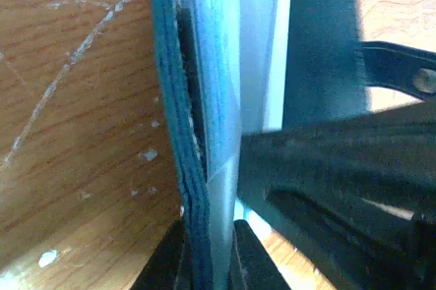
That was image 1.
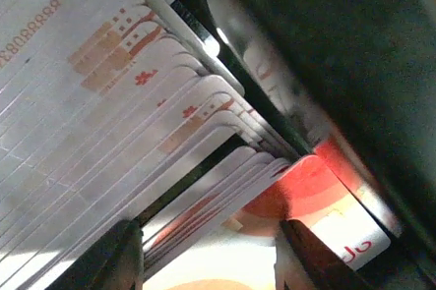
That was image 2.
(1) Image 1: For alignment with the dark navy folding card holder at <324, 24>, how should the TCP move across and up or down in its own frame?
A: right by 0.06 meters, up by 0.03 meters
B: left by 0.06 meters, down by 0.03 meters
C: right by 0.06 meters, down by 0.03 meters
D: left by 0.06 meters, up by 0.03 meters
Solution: A
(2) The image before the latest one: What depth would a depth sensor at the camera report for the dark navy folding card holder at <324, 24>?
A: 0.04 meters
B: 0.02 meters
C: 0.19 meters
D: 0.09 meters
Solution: C
